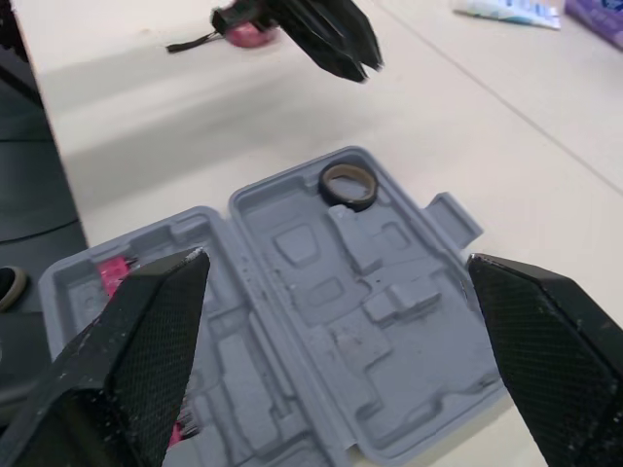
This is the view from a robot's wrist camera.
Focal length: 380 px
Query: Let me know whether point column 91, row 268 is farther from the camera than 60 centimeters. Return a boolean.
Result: false
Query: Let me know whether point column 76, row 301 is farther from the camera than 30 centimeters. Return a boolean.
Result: false
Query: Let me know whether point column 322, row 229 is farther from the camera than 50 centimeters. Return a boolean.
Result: false
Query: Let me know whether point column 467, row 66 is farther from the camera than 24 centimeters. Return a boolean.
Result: true
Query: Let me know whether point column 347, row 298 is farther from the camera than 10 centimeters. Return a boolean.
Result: true
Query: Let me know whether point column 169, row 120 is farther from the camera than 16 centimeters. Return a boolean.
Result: true
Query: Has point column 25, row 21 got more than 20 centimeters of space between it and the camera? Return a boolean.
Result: true
